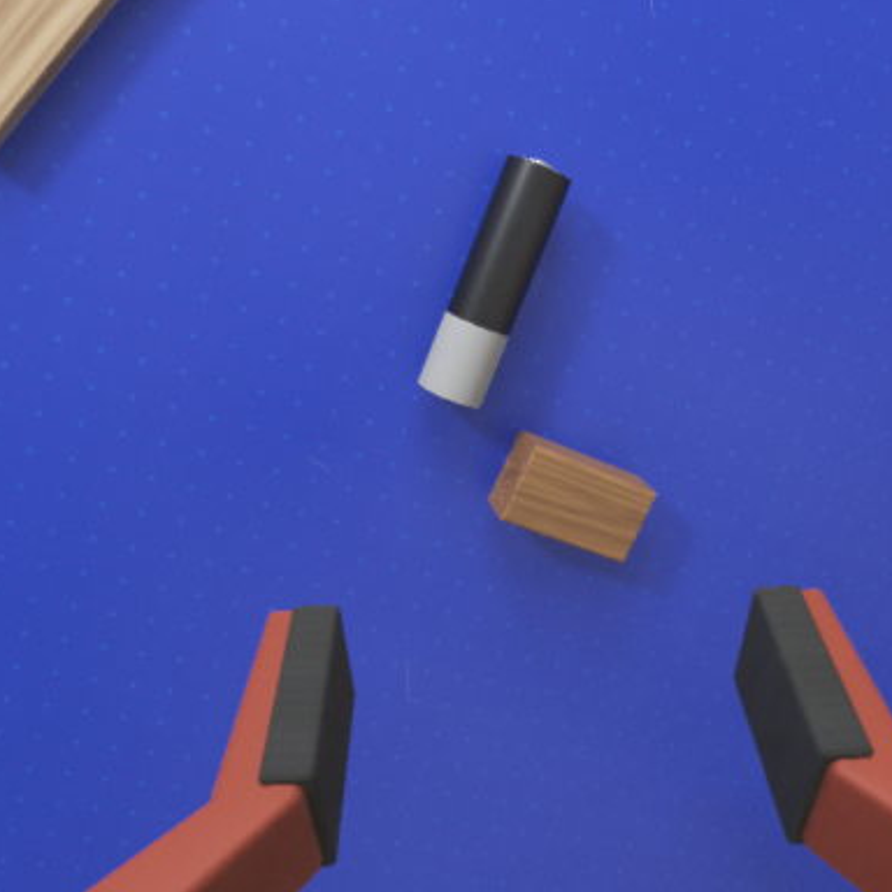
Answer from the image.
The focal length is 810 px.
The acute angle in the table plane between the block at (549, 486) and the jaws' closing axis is 27 degrees.
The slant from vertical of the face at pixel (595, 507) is 90 degrees.
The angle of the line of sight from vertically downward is 21 degrees.
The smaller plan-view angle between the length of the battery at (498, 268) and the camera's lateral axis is 68 degrees.
